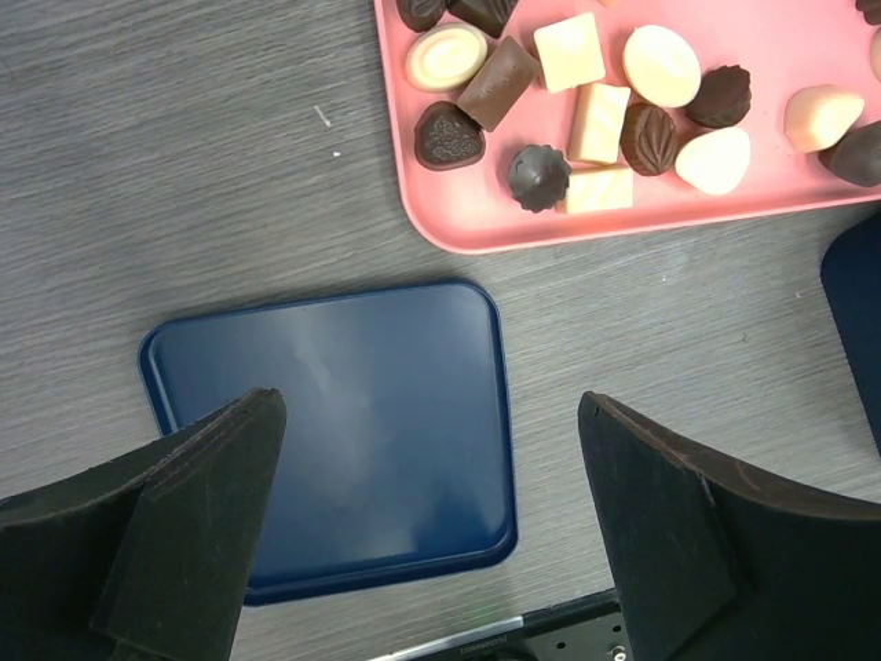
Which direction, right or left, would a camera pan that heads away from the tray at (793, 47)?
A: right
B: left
B: left

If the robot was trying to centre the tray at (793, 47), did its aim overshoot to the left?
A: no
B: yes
B: yes

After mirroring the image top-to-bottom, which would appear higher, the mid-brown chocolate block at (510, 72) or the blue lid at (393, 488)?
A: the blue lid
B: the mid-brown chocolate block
A: the blue lid

